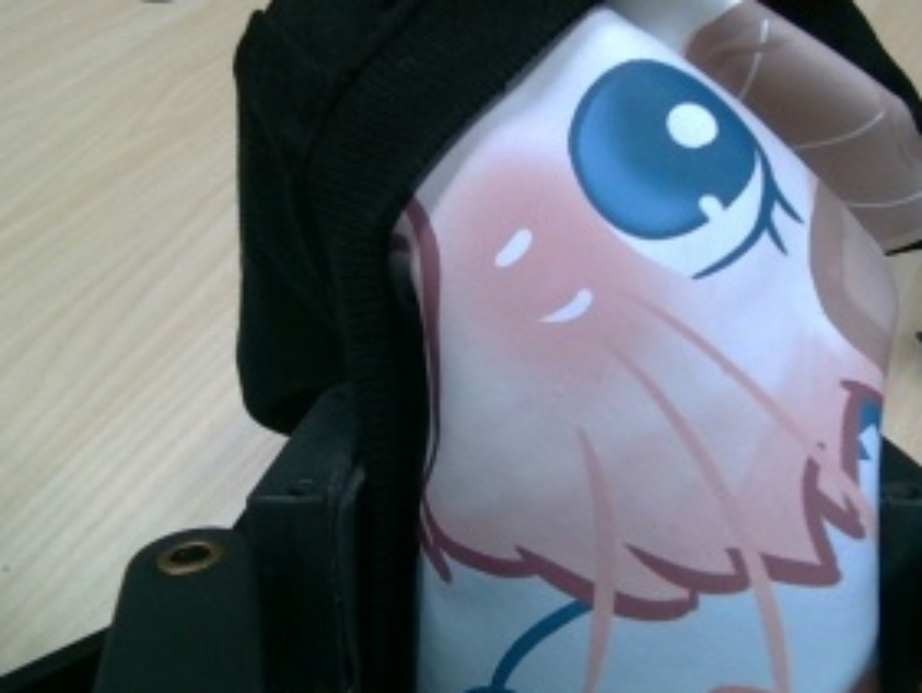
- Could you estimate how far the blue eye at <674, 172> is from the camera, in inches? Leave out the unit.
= 2.4
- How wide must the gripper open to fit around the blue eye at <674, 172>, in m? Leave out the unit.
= 0.020
